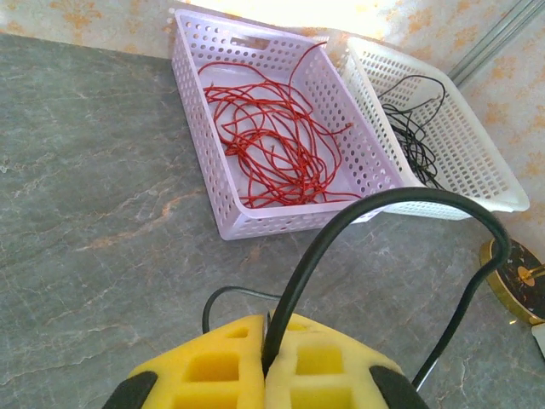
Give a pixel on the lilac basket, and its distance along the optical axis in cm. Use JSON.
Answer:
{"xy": [194, 112], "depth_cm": 43.2}

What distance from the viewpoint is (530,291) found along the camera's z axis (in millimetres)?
545

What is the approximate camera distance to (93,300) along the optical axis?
0.994 ft

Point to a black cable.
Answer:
(409, 194)

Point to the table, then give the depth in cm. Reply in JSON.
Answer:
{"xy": [103, 214], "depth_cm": 35.0}

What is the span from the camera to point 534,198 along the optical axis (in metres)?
0.670

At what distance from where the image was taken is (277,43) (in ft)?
1.825

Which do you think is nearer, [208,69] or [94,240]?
[94,240]

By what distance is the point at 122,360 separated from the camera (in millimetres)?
288

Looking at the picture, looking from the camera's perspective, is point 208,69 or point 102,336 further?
point 208,69

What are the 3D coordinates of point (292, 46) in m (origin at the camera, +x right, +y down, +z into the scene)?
(0.041, -0.271, 0.569)

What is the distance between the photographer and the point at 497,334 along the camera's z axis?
490 mm

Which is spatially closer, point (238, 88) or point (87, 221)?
point (87, 221)

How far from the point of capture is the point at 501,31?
68.7 cm

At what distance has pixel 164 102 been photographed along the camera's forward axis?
472mm

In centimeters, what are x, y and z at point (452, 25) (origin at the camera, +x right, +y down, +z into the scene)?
(36.9, -35.9, 66.4)

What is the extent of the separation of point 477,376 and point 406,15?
602mm

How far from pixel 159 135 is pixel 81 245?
0.176 m

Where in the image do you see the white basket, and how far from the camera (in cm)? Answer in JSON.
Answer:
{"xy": [485, 163], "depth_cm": 58.8}

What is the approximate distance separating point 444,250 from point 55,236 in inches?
21.47

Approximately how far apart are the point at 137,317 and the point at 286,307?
0.281 metres
